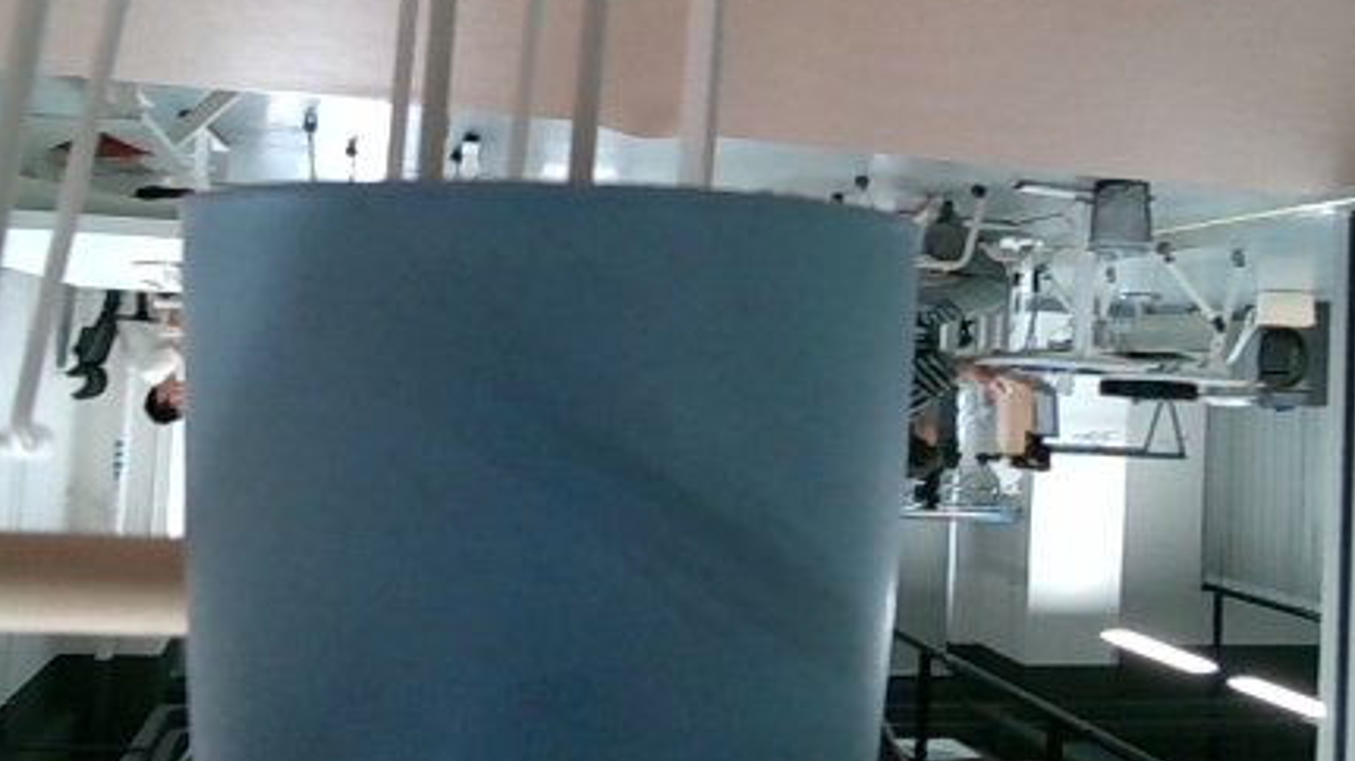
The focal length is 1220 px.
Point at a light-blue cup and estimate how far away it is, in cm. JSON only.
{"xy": [548, 451], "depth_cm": 10.9}
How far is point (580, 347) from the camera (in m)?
0.11
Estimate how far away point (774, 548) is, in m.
0.12
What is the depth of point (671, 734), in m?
0.11
